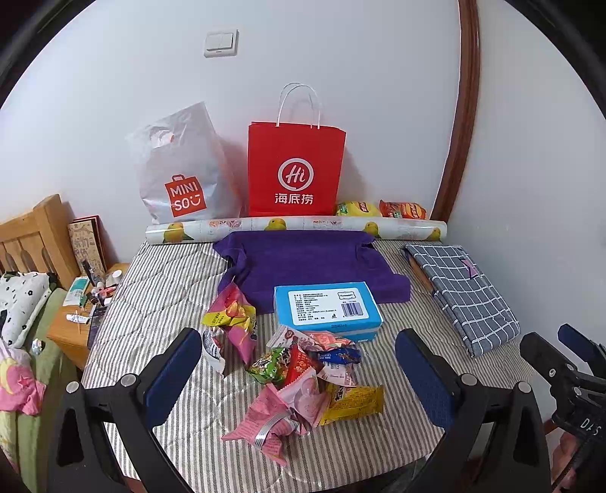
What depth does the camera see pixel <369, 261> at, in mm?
About 516 mm from the camera.
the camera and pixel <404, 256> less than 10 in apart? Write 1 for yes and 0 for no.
0
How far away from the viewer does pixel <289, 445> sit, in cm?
22.4 cm or so.
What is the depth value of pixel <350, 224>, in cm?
It's roughly 57.9 cm from the lens.
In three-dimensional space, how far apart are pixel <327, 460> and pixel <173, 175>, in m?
Straight line: 0.594 m.
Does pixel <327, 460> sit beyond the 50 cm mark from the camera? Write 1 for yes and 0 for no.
0
